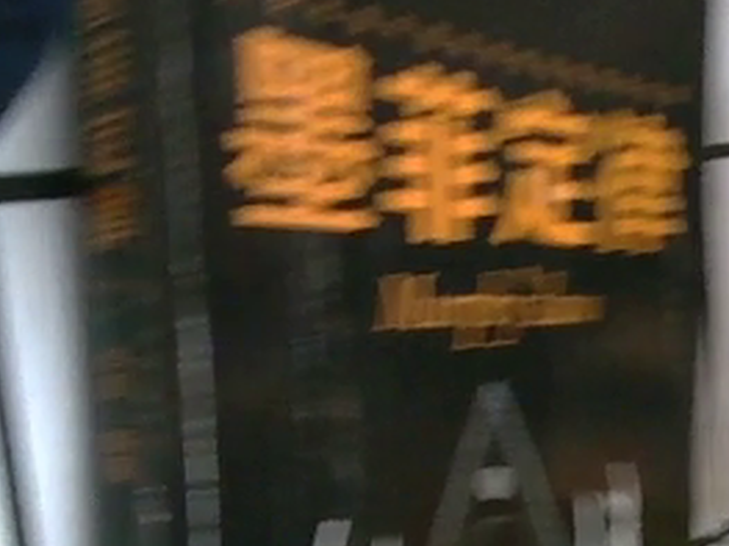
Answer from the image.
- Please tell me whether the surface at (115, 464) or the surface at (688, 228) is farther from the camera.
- the surface at (688, 228)
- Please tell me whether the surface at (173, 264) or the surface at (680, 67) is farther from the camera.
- the surface at (680, 67)
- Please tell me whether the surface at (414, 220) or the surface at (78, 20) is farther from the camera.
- the surface at (414, 220)
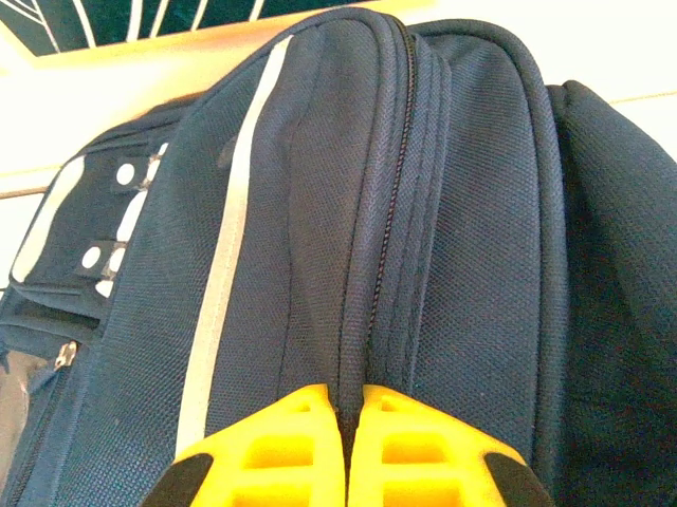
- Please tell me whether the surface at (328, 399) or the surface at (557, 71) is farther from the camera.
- the surface at (557, 71)
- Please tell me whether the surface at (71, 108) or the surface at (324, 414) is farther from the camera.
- the surface at (71, 108)
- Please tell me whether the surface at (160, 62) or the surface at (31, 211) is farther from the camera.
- the surface at (31, 211)
